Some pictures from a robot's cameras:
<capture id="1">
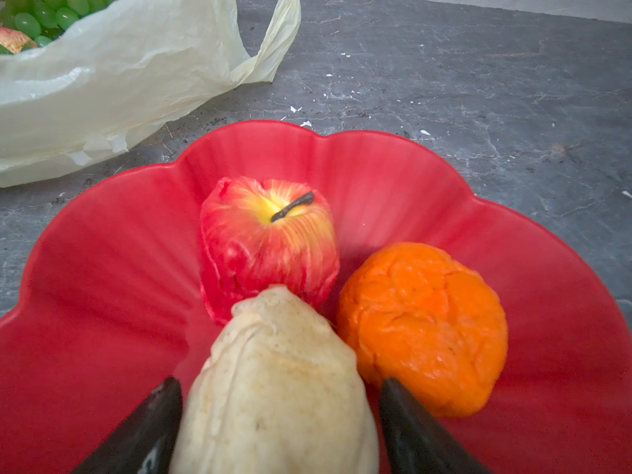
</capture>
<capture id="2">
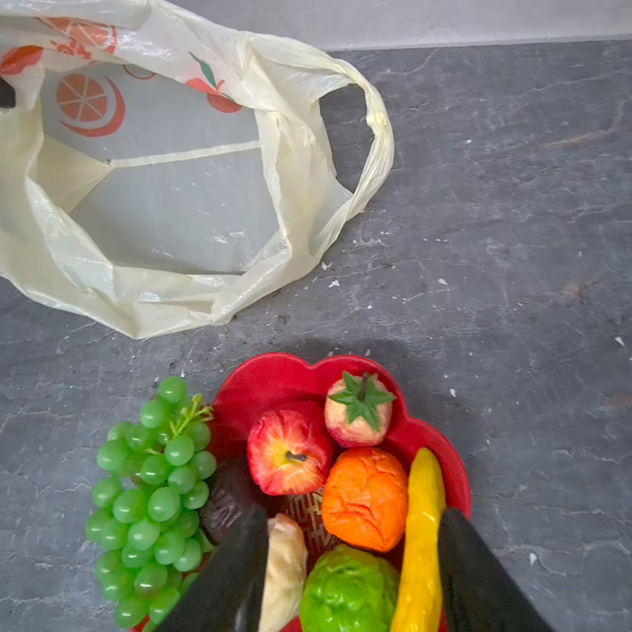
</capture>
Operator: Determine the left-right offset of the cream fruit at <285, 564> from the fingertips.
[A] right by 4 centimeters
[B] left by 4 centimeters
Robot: [B] left by 4 centimeters
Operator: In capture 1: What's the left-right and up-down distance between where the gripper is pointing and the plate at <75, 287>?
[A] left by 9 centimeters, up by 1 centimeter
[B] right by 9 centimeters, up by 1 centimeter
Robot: [A] left by 9 centimeters, up by 1 centimeter
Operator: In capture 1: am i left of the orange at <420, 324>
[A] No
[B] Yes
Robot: [B] Yes
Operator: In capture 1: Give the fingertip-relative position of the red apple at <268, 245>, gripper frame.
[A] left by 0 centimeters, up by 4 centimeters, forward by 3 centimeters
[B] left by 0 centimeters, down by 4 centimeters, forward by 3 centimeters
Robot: [A] left by 0 centimeters, up by 4 centimeters, forward by 3 centimeters
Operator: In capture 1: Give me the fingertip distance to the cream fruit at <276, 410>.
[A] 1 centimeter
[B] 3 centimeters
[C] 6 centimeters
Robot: [B] 3 centimeters
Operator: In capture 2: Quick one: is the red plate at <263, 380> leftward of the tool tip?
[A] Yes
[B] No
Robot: [A] Yes
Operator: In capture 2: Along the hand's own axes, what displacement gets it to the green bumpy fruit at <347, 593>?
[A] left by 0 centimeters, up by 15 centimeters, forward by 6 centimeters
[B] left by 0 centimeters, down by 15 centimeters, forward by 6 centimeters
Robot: [B] left by 0 centimeters, down by 15 centimeters, forward by 6 centimeters
